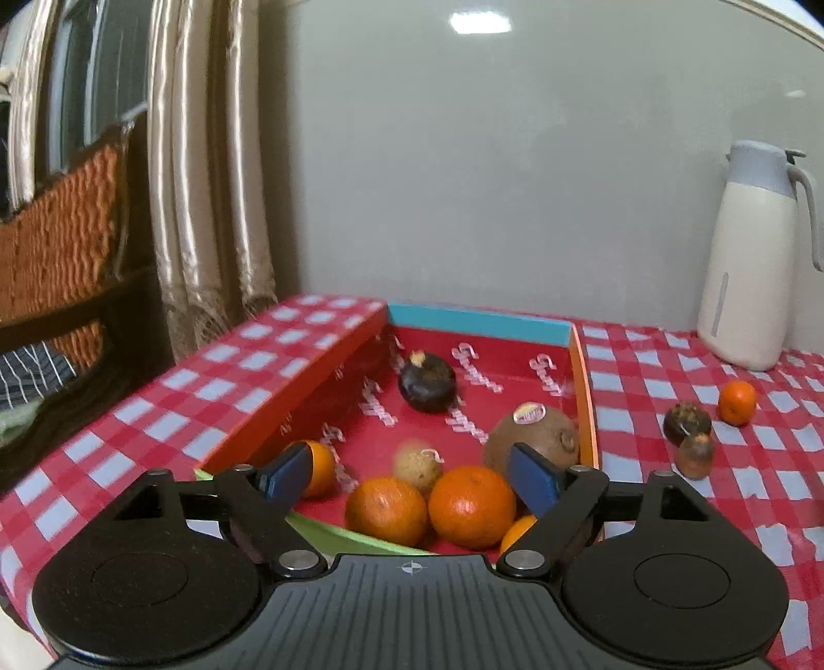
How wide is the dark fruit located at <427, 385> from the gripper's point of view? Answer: about 44 mm
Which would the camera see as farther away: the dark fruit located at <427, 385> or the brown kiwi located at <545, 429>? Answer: the dark fruit
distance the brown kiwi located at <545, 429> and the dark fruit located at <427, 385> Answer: about 115 mm
